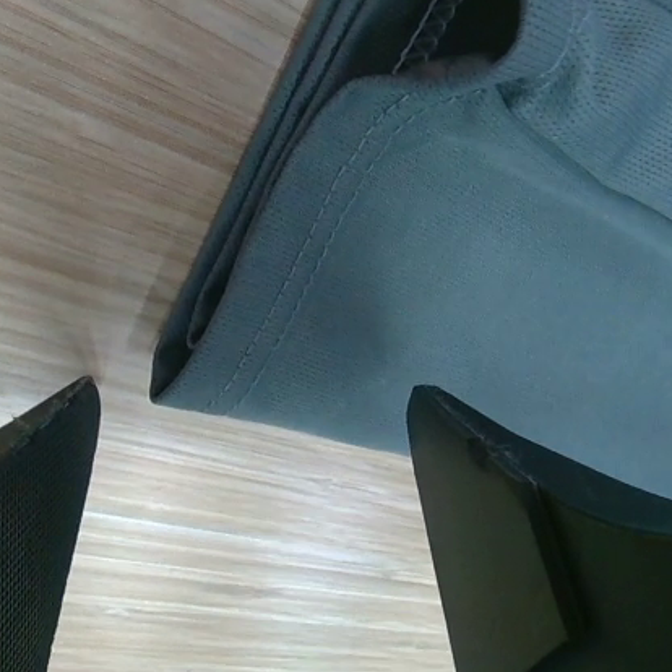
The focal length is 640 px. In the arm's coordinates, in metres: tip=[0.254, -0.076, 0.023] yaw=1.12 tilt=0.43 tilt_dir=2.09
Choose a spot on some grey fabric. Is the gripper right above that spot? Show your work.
Grey fabric: at (539, 232)
Where the gripper would land: (254, 388)
Error right in the image ≈ 0.076 m
Error up in the image ≈ 0.030 m
Image right, in the arm's axes = (cos(yaw), sin(yaw)) = (cos(1.12), sin(1.12)) = (0.436, 0.900)
Image up, in the arm's axes = (-sin(yaw), cos(yaw)) = (-0.900, 0.436)
Move = error right * image right + error up * image up = 0.076 * (0.436, 0.900) + 0.030 * (-0.900, 0.436) = (0.006, 0.081) m
Target = tip + move = (0.254, -0.076) + (0.006, 0.081) = (0.260, 0.005) m
Length of the move = sqrt(0.006^2 + 0.081^2) = 0.081 m
Lined up (within 0.02 m)? 0.081 >= 0.02, so no
